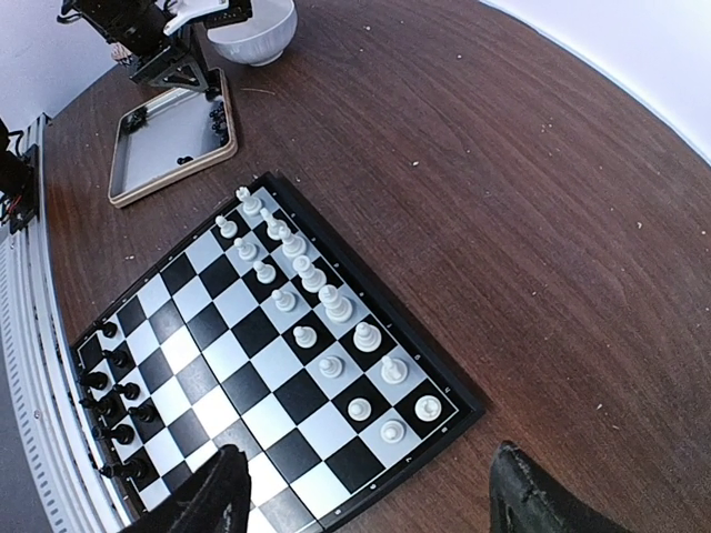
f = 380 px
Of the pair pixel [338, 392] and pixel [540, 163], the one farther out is pixel [540, 163].
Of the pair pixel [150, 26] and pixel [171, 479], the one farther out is pixel [150, 26].
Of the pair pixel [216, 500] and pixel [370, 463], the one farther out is pixel [370, 463].
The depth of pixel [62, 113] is 52.2 cm.
